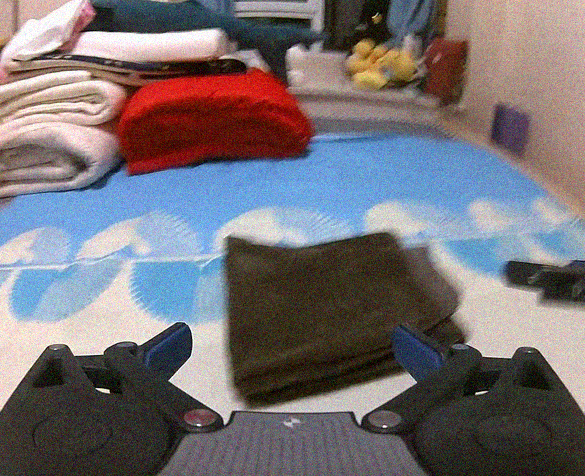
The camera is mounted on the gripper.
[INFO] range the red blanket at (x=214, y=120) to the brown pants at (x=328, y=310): 66.3cm
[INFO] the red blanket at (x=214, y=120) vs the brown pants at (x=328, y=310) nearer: the brown pants
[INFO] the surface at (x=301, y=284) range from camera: 45.3cm
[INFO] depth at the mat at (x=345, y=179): 85.6cm
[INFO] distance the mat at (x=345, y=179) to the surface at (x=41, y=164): 98.4cm
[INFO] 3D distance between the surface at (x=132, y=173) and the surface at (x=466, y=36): 184.3cm
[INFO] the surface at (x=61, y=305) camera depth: 46.8cm
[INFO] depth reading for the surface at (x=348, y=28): 190.4cm
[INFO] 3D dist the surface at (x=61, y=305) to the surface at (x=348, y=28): 235.7cm
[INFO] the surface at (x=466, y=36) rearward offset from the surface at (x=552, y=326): 88.6cm
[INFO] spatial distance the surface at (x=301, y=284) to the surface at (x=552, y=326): 51.0cm
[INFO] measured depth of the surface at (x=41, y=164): 76.9cm
